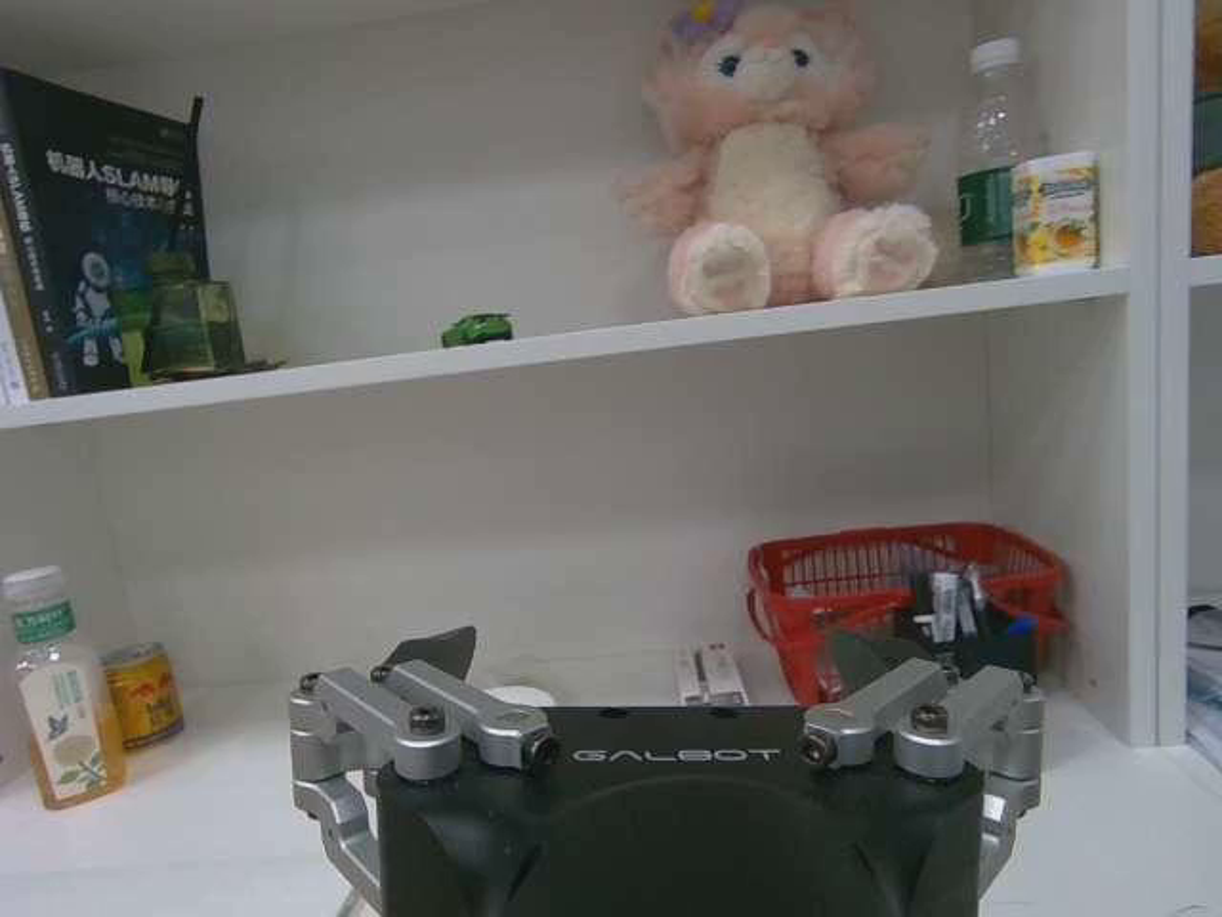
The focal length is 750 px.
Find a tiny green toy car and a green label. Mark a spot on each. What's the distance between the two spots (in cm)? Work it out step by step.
Tiny green toy car: at (478, 329), depth ~ 57.7 cm
Green label: at (986, 191), depth ~ 57.3 cm
Gap across the image ~ 40.5 cm
Depth gap = 57.7 - 57.3 = 0.4 cm
Distance = sqrt(gap across the image**2 + depth gap**2) = sqrt(40.5**2 + 0.4**2) = 40.5 cm
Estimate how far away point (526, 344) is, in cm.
52.8
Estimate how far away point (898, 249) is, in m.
0.52
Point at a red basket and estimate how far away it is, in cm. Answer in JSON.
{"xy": [799, 568], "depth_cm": 77.4}
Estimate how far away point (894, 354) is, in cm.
73.9
